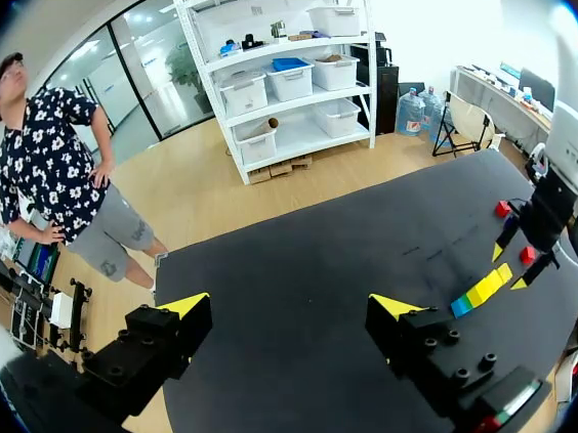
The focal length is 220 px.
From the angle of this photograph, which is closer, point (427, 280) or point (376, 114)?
point (427, 280)

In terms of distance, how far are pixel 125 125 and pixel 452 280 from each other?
3.571 metres

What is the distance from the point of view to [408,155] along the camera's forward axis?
1.594 m

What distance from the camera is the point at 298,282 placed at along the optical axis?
14.71 inches

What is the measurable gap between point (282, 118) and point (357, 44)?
0.931m

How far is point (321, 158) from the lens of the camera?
5.628 ft

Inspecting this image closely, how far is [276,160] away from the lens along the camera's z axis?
1580mm

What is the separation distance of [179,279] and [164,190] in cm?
174.7

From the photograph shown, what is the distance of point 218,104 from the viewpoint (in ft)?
3.771

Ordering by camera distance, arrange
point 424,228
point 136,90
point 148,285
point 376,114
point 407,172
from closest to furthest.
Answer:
point 424,228
point 148,285
point 407,172
point 376,114
point 136,90

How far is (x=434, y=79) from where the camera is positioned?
5.368ft

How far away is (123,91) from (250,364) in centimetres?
326.2

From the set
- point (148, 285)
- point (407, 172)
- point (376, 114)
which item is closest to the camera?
point (148, 285)

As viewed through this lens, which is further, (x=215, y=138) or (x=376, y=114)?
(x=215, y=138)

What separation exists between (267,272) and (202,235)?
1158mm

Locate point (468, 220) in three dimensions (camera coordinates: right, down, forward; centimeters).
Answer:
(42.0, 0.8, 37.4)

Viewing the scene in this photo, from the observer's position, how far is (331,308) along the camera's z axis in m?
0.333

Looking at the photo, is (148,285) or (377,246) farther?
(148,285)

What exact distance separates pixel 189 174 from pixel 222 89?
1.049 m

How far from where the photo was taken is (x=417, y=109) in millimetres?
1488

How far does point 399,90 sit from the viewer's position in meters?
1.628

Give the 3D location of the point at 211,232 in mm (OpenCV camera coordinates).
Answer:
(-531, 112, 1414)

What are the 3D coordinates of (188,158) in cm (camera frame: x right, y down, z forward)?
(-109.1, -63.5, 209.6)
